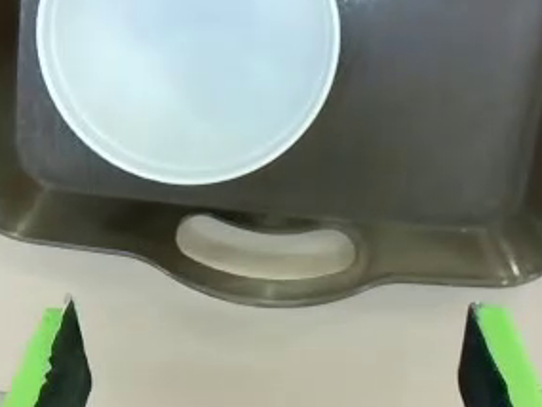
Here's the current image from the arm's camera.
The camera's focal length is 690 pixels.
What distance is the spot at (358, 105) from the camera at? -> 0.309 m.
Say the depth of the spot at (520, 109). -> 0.311 m.
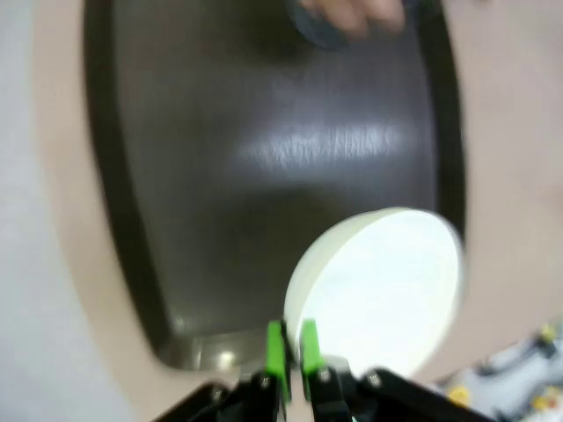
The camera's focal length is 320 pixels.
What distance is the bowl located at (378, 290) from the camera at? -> 0.145 m.
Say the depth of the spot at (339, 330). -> 0.147 m.
